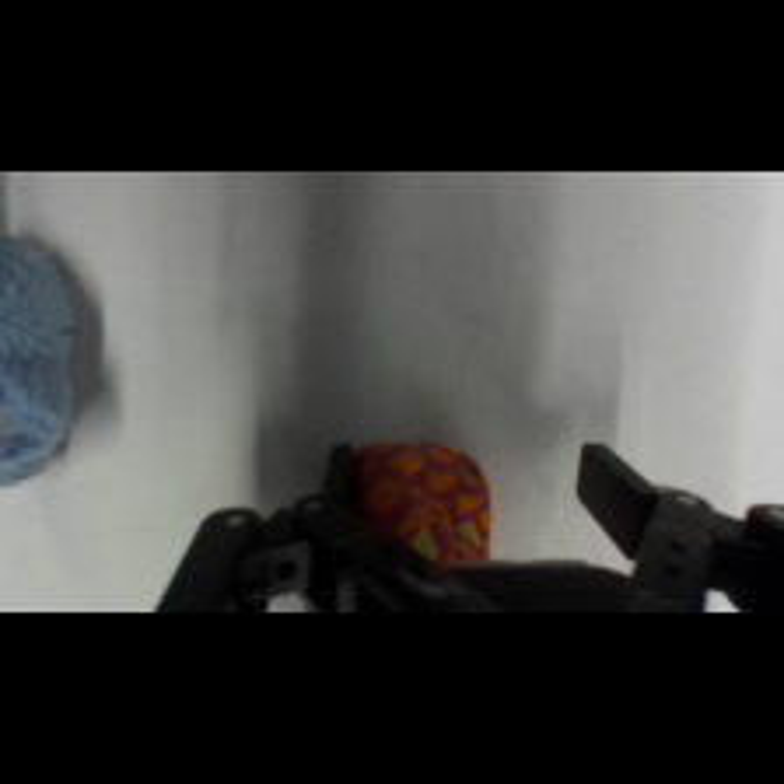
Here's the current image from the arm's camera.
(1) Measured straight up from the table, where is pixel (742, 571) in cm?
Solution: Its height is 8.4 cm.
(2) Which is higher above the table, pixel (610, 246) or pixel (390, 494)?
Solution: Pixel (390, 494) is higher.
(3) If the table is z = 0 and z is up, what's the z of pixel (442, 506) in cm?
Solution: Its height is 4.6 cm.
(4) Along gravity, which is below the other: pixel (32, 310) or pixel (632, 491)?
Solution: It's pixel (32, 310).
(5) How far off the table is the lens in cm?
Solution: It's 17.1 cm up.
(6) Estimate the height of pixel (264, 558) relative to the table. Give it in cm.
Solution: It's 7.4 cm up.
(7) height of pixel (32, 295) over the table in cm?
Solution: It's 2.6 cm up.
